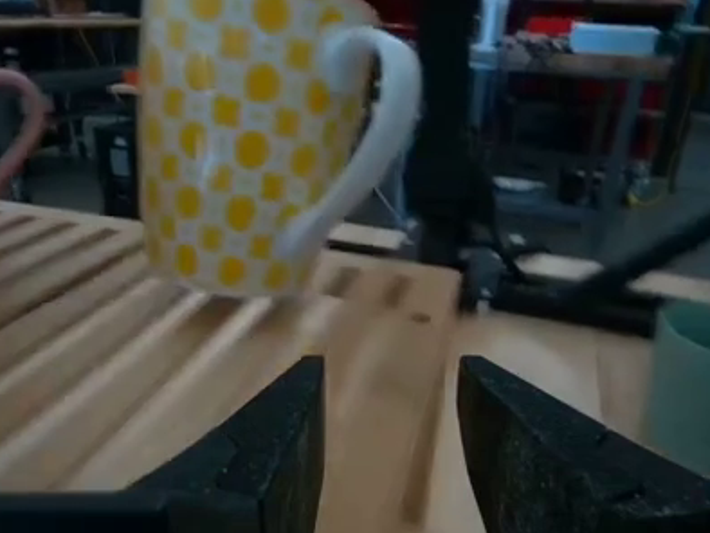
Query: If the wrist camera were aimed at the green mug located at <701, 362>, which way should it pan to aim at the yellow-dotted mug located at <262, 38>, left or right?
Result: left
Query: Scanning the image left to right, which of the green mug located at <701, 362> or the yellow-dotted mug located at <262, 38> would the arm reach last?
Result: the green mug
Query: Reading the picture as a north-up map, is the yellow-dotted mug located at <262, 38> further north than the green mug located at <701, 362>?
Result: yes
